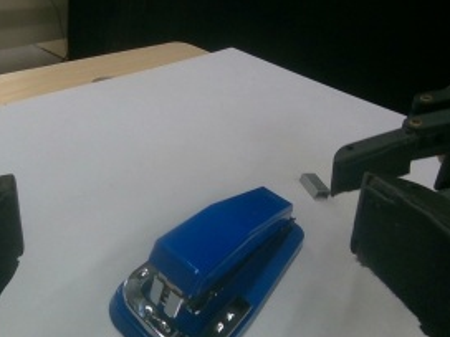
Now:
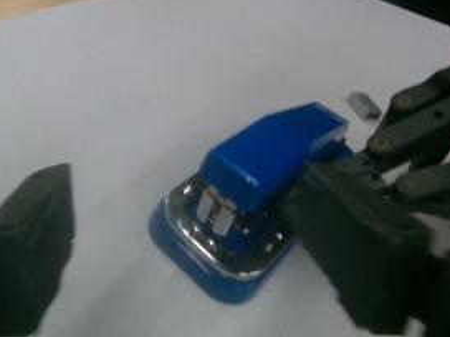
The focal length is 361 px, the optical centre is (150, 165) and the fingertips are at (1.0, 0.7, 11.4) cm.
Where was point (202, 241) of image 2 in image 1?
[157, 323]
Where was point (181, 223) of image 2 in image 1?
[137, 306]
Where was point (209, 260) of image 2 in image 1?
out of view
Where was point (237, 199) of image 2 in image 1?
[181, 285]
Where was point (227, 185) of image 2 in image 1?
[172, 272]
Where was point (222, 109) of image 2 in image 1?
[183, 193]
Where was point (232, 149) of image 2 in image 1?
[176, 239]
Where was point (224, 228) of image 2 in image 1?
[174, 311]
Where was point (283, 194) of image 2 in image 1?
[232, 275]
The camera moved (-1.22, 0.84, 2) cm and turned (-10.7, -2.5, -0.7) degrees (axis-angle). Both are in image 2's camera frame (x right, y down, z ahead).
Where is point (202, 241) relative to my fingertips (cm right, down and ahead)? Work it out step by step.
In image 1: (157, 323)
Lens distortion: small
Corrected for the turn = (157, 323) rotated by (10.7, 2.5, 0.7) degrees = (171, 248)
Shift in x = 171 - 202 = -31 px
Pixels from centre = 171 - 150 = 21 px
Depth = (focal length * move right - pixels from centre * move ahead) / shift = (361 * (-1.22) - 21 * 2) / (-31) = (-440.42 - 42) / (-31) = -482.42 / (-31) = 15.6 cm
Right of the camera = (x - centre x) * depth / focal length = (202 - 150) * 15.6 / 361 = 2.2 cm
Down from the camera = (y - centre y) * depth / focal length = (241 - 165) * 15.6 / 361 = 3.3 cm
Offset = (right, down, depth) - fingertips = (2.2, 3.3, 15.6) - (1.0, 0.7, 11.4) = (1.2, 2.6, 4.2) cm
Would closing now pinch that exact spot? no
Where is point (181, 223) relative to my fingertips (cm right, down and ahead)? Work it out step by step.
In image 1: (137, 306)
Lens distortion: small
Corrected for the turn = (137, 306) rotated by (10.7, 2.5, 0.7) degrees = (152, 233)
Shift in x = 152 - 181 = -29 px
Pixels from centre = 152 - 150 = 2 px
Depth = (focal length * move right - pixels from centre * move ahead) / shift = (361 * (-1.22) - 2 * 2) / (-29) = (-440.42 - 4) / (-29) = -444.42 / (-29) = 15.3 cm
Right of the camera = (x - centre x) * depth / focal length = (181 - 150) * 15.3 / 361 = 1.3 cm
Down from the camera = (y - centre y) * depth / focal length = (223 - 165) * 15.3 / 361 = 2.5 cm
Offset = (right, down, depth) - fingertips = (1.3, 2.5, 15.3) - (1.0, 0.7, 11.4) = (0.3, 1.8, 3.9) cm
Would closing now pinch that exact spot? no
